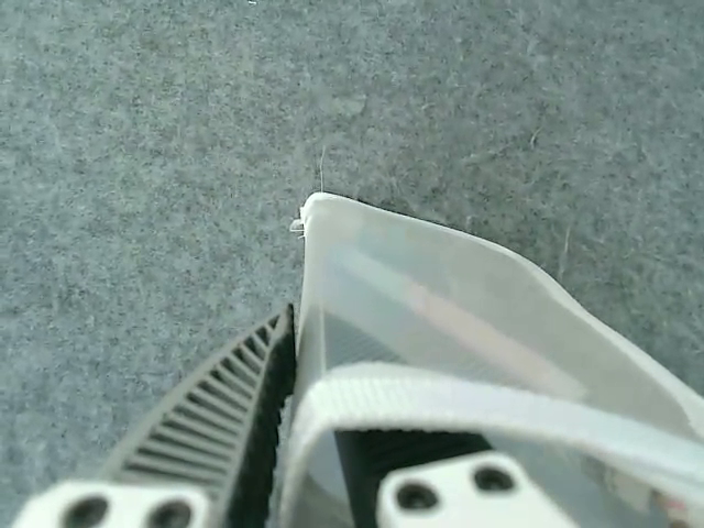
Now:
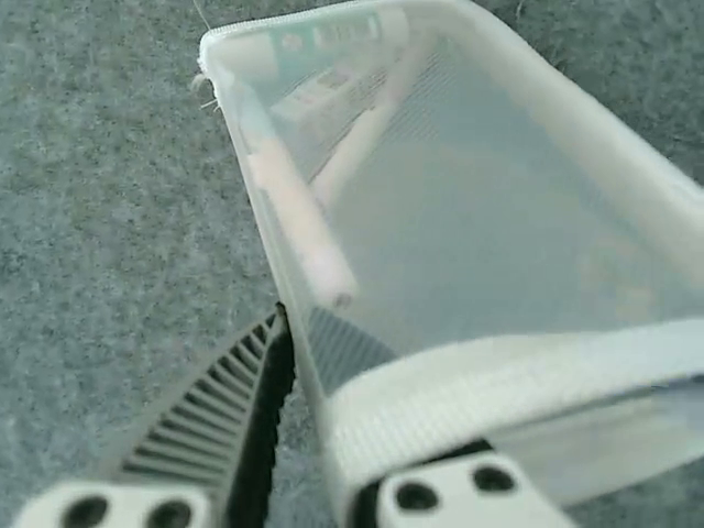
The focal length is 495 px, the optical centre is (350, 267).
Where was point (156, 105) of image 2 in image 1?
[227, 177]
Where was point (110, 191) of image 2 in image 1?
[175, 244]
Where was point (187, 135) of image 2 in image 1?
[250, 205]
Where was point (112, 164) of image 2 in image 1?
[181, 221]
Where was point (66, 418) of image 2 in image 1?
[93, 448]
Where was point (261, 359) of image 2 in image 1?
on the gripper
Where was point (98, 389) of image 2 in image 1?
[129, 421]
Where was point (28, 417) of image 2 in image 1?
[57, 443]
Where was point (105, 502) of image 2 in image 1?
on the gripper
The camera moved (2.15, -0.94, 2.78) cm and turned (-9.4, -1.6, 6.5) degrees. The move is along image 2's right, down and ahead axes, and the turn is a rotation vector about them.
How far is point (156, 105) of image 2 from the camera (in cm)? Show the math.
Match in image 1: (227, 177)
Lens distortion: small
Without the rotation = (227, 177) rotated by (9.4, 1.6, -6.5) degrees = (222, 105)
Disparity in x = 222 − 156 = 66 px
Pixels from centre = 222 − 350 = -128 px
Depth = (focal length × move right − pixels from centre × move ahead) / disparity = (495 × 2.15 − (-128) × 2.78) / 66 = (1064.25 − (-355.84)) / 66 = 1420.09 / 66 = 21.5 cm
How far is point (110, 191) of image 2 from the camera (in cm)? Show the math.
Match in image 1: (175, 244)
Lens distortion: small
Without the rotation = (175, 244) rotated by (9.4, 1.6, -6.5) degrees = (181, 182)
Disparity in x = 181 − 110 = 71 px
Pixels from centre = 181 − 350 = -169 px
Depth = (focal length × move right − pixels from centre × move ahead) / disparity = (495 × 2.15 − (-169) × 2.78) / 71 = (1064.25 − (-469.82)) / 71 = 1534.07 / 71 = 21.6 cm
